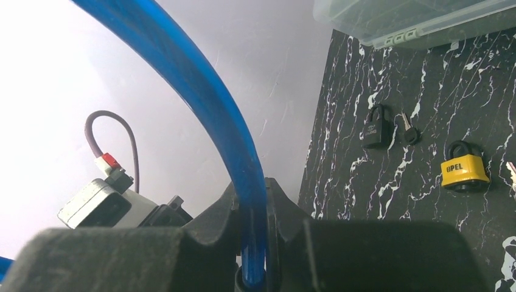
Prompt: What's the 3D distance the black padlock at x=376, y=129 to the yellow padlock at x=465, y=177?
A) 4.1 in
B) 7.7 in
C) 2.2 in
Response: B

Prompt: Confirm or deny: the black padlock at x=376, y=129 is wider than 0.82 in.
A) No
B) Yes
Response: B

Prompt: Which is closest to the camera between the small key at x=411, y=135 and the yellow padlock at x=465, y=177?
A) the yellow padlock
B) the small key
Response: A

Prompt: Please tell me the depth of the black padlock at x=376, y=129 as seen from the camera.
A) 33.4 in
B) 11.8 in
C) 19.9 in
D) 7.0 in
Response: C

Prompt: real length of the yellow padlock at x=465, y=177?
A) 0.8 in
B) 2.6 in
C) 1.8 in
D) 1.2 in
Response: B

